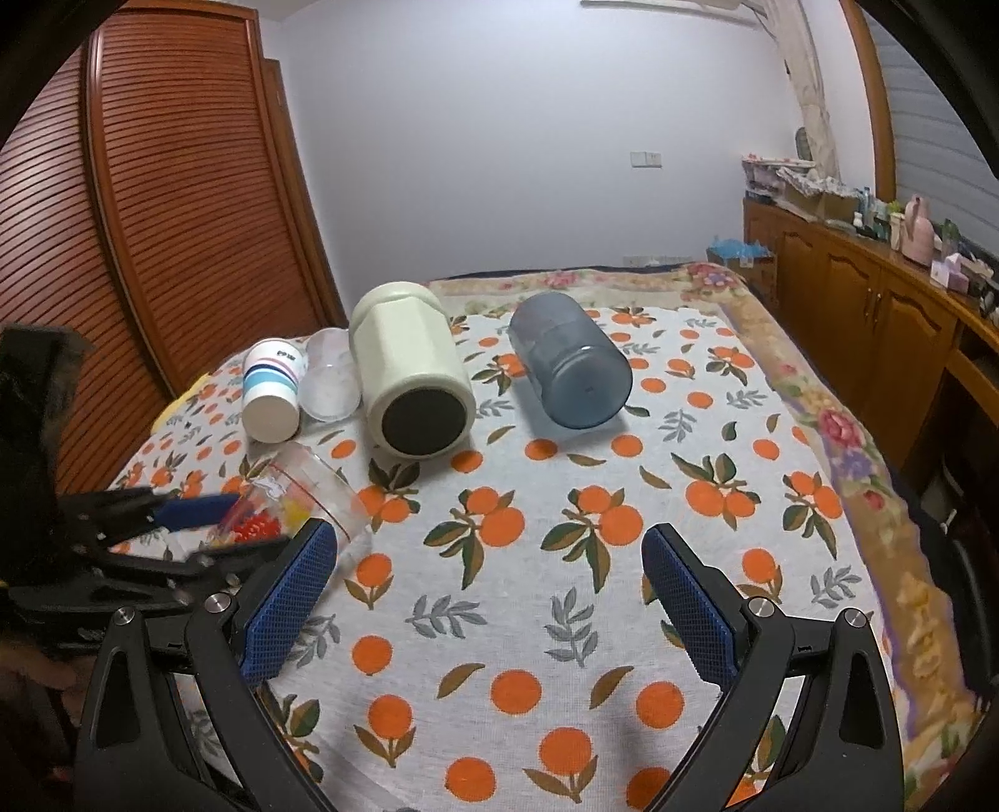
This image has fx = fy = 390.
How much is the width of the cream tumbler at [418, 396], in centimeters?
Around 6.5 cm across.
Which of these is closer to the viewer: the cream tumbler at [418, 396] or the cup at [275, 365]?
The cream tumbler is closest.
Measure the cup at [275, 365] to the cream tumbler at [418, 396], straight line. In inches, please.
Best guess: 6.7 in.
